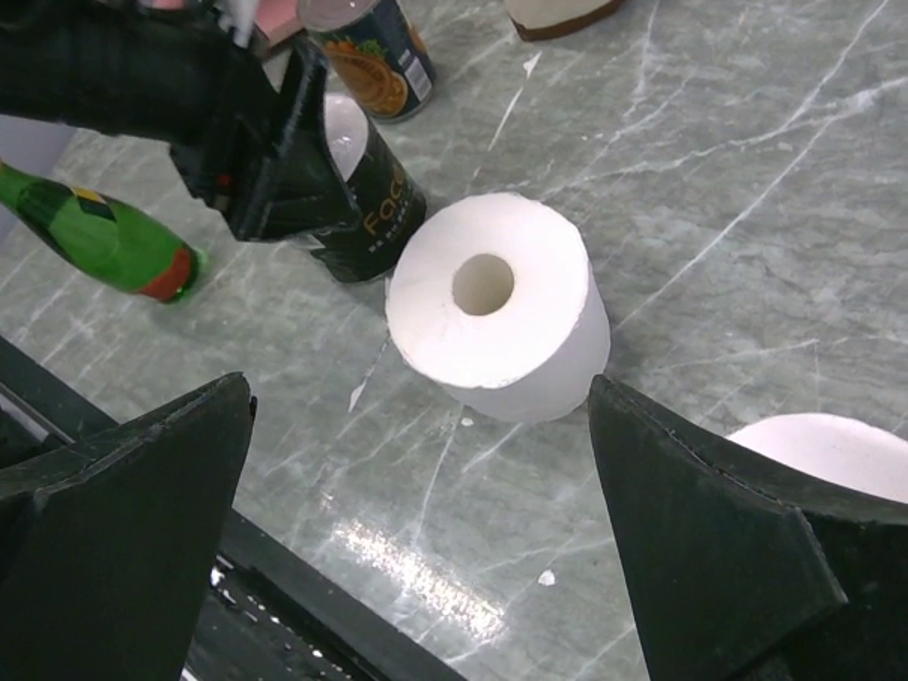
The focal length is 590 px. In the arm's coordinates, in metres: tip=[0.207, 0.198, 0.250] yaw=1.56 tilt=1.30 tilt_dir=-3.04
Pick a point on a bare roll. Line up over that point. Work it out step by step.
Bare roll: pixel (541, 343)
Going straight down, the gripper lands at: (578, 494)
Offset right in the image ≈ 0.004 m
Offset up in the image ≈ 0.060 m
Image right, in the arm's axes = (cos(yaw), sin(yaw)) = (cos(1.56), sin(1.56)) = (0.011, 1.000)
Image up, in the arm's axes = (-sin(yaw), cos(yaw)) = (-1.000, 0.011)
Move = offset right · image right + offset up · image up = 0.004 · (0.011, 1.000) + 0.060 · (-1.000, 0.011) = (-0.060, 0.005) m
Target = tip + move = (0.207, 0.198) + (-0.060, 0.005) = (0.147, 0.203) m
Length of the move = √((-0.060)² + 0.005²) = 0.060 m
Lined up already (within 0.02 m)? 0.060 ≥ 0.02, so no
